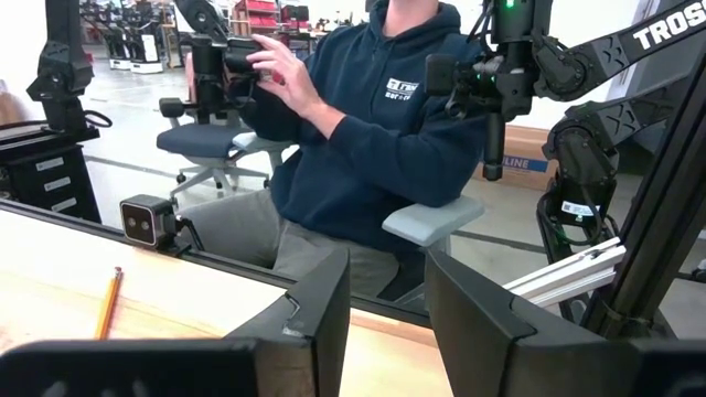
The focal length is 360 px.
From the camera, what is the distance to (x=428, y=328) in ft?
1.069

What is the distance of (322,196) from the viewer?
0.596 meters

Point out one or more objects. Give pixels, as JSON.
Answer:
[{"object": "person", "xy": [364, 122]}]

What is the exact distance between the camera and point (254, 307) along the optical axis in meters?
0.359

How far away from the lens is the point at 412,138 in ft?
1.706

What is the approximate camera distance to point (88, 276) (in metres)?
0.384

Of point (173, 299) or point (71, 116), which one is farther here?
point (71, 116)

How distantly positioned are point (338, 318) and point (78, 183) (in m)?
0.826

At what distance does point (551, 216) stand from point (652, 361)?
1.524ft

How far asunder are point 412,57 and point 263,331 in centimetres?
55.0

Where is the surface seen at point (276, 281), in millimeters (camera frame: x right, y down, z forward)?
(-85, 86, 383)

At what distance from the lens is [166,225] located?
0.389 meters

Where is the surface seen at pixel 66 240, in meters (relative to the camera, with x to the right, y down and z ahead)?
(-0.361, 0.049, 0.441)

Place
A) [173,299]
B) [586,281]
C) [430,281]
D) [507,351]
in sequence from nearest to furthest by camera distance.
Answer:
[507,351], [430,281], [586,281], [173,299]

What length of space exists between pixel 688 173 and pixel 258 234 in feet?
1.777

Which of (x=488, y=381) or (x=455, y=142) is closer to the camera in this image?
(x=488, y=381)

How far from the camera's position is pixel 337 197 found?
58.0cm

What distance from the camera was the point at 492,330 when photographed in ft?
0.211
